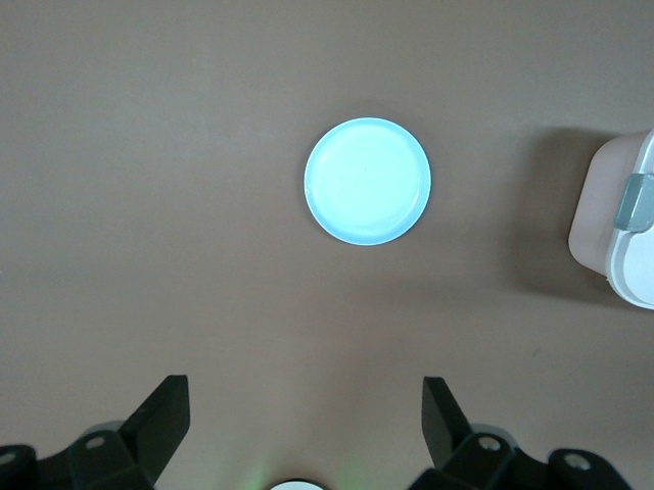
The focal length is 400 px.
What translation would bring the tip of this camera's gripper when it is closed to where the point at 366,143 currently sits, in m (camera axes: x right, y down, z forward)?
(0.063, -0.218, 0.419)

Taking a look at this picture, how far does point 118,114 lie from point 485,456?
65.6 cm

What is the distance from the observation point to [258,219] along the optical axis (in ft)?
2.014

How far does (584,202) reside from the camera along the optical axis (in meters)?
0.570

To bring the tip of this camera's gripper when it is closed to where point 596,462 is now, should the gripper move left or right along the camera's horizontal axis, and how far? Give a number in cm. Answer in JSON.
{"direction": "right", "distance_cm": 7.4}

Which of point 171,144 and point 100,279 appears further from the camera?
point 100,279

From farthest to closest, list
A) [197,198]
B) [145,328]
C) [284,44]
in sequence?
[145,328] → [197,198] → [284,44]

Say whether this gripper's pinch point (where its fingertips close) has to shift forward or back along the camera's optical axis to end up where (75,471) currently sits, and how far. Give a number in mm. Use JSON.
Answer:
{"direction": "back", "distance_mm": 70}

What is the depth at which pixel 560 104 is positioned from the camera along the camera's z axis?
57.4 centimetres

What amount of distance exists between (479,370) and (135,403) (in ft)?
1.930

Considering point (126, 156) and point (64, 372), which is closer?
point (126, 156)

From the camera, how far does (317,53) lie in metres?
0.567

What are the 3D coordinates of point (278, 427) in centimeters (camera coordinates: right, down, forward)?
(-8.9, 30.7, 68.1)

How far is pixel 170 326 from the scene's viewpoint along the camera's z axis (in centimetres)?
64.9

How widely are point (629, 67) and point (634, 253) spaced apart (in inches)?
11.59

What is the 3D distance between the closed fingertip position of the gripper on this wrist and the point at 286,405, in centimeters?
55.2

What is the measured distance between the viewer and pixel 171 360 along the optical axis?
0.661 meters

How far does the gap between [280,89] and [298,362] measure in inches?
16.97

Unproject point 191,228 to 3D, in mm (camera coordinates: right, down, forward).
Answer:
(-217, -33, 618)

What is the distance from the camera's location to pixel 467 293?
0.631 m

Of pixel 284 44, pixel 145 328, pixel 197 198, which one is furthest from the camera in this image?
pixel 145 328

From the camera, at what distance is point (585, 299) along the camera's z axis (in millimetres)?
629

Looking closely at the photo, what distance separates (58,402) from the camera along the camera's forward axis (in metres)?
0.679

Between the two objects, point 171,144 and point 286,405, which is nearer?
point 171,144

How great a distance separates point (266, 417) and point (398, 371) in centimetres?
23.9

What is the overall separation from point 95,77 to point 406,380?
67.4cm

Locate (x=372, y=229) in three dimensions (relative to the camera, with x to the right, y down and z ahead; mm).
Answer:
(64, -31, 607)
